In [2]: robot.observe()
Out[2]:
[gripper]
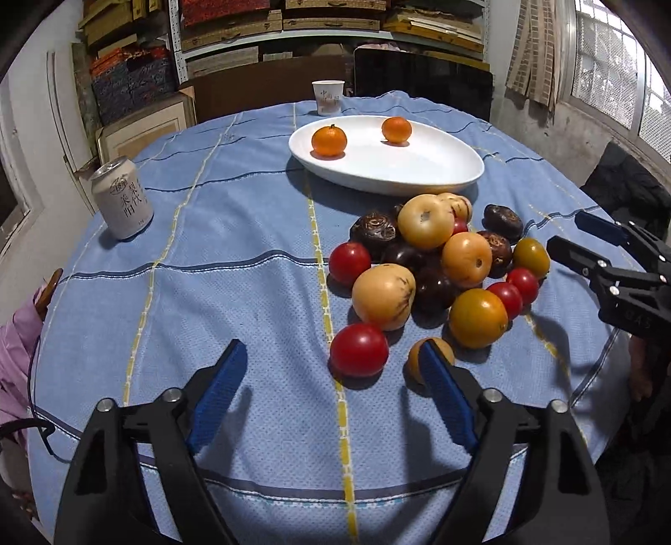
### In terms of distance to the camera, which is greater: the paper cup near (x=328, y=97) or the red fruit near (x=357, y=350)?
That's the paper cup.

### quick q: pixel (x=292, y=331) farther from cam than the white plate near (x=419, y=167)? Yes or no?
No

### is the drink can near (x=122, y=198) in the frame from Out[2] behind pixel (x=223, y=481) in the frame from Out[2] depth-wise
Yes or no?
Yes

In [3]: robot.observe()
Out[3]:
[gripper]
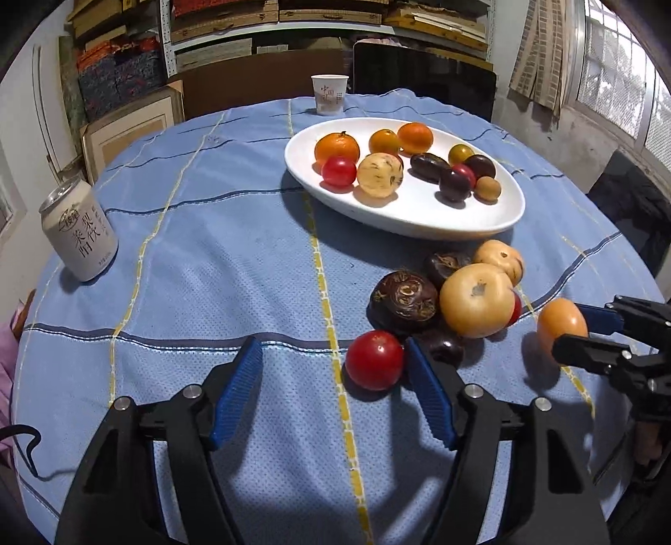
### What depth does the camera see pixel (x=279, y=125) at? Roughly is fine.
Approximately 40 centimetres.

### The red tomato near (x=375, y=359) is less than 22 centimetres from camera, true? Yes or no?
Yes

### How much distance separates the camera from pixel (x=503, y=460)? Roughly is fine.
Looks like 9 centimetres.

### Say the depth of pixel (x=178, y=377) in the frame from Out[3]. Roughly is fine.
It's about 12 centimetres away.

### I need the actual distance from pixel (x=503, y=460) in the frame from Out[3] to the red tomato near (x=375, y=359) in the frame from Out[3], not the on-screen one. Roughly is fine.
Roughly 10 centimetres in a straight line.

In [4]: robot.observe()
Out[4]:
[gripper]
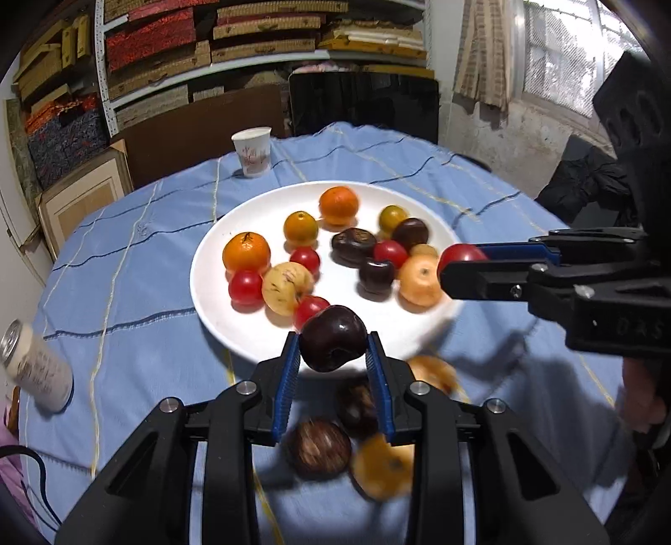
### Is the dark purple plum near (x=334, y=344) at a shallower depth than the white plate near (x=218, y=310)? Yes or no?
Yes

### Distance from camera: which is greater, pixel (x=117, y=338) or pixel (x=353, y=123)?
Pixel (x=353, y=123) sits farther back.

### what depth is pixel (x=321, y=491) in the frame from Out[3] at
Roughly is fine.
Approximately 9 centimetres.

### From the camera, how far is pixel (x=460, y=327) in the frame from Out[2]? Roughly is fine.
About 14 centimetres.

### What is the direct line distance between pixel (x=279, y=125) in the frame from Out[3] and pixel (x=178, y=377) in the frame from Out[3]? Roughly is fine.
I'd say 42 centimetres.

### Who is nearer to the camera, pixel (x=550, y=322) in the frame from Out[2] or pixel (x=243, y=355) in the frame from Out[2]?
Pixel (x=243, y=355) in the frame from Out[2] is closest.

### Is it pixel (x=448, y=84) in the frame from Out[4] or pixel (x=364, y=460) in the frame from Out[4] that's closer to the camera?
Pixel (x=364, y=460) in the frame from Out[4], I think.

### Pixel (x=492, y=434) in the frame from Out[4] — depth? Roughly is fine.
About 5 centimetres from the camera.

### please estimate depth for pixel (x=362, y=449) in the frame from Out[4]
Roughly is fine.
The camera is 12 centimetres from pixel (x=362, y=449) in the frame from Out[4].

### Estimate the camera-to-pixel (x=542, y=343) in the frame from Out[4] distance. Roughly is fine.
That's 18 centimetres.

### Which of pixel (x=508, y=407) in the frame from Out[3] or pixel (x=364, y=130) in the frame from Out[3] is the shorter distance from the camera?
Pixel (x=508, y=407) in the frame from Out[3], I think.

